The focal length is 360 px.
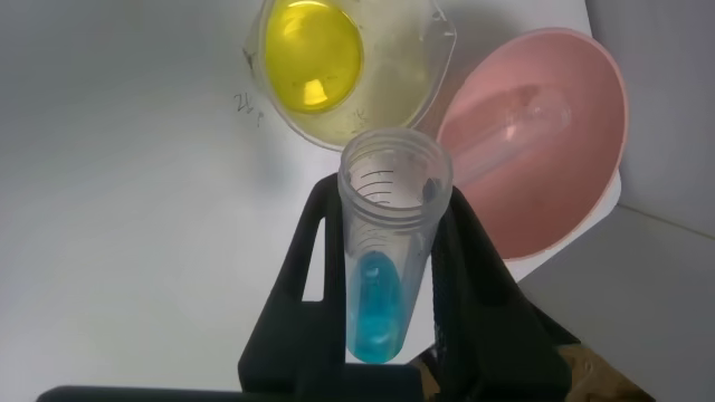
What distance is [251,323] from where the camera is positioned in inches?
11.58

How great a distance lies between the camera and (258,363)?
0.07m

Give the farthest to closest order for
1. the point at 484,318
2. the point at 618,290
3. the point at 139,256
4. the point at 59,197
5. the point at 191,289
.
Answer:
the point at 618,290 → the point at 191,289 → the point at 139,256 → the point at 59,197 → the point at 484,318

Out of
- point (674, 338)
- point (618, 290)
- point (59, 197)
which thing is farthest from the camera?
point (618, 290)

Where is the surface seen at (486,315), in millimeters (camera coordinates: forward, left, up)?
(75, -27, -23)

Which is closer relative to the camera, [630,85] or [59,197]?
[59,197]

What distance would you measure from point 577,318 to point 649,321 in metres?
0.18

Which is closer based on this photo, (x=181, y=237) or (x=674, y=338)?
(x=181, y=237)

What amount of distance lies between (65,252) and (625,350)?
2.392 feet

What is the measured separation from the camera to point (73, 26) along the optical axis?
0.642 ft

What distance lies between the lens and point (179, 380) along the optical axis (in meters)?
0.29

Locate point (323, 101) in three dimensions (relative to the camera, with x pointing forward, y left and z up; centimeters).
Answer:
(24.6, 2.1, 7.0)

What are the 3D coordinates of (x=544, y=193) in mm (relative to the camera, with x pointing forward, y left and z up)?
(286, -150, 9)

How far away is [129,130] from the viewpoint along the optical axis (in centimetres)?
22.0

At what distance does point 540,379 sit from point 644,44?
1.031 feet

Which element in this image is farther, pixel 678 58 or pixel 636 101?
pixel 636 101

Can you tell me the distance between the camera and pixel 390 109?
0.27m

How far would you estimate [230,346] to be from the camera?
11.63 inches

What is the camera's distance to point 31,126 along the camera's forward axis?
0.20m

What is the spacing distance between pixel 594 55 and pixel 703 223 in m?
0.22

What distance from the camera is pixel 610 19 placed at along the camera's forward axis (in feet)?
0.91

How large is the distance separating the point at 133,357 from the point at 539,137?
0.36 metres

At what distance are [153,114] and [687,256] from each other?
1.593ft
